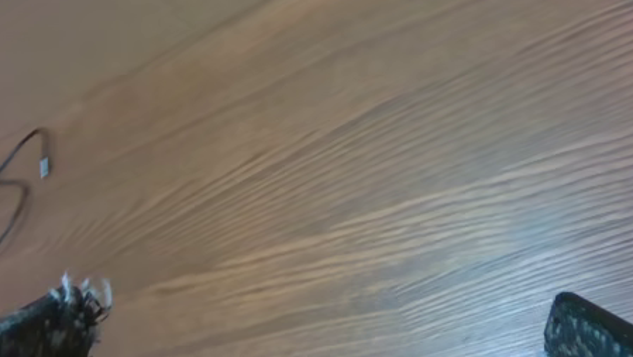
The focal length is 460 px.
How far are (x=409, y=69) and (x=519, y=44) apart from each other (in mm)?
115

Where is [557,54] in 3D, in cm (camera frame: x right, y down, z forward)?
(23.2, -11.9, 42.6)

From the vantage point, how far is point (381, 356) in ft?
1.296

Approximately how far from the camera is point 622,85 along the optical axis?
1.272 ft

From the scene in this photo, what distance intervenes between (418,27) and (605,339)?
1.602 ft

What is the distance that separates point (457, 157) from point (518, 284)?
0.413 feet

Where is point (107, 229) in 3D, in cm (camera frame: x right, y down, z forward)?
(-27.6, 6.6, 61.7)

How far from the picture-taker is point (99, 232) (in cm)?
62.2

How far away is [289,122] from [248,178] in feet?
0.271

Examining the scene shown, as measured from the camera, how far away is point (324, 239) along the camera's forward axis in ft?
1.519

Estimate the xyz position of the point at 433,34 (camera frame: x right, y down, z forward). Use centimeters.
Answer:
(13.2, -16.2, 50.4)

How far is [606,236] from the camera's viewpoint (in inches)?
13.82

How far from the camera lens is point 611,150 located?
0.372m

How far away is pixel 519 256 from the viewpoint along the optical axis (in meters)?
0.374

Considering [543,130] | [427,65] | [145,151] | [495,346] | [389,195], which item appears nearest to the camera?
[495,346]

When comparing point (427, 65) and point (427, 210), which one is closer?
point (427, 210)

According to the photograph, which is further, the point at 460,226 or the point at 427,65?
the point at 427,65

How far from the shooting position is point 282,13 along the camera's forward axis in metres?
0.637

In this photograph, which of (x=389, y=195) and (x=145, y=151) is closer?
(x=389, y=195)

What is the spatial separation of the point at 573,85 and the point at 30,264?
2.360ft

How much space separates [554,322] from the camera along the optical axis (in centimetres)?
9.5

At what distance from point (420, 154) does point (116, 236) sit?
405 millimetres

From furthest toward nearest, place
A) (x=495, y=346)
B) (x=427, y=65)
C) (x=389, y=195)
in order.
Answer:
(x=427, y=65), (x=389, y=195), (x=495, y=346)
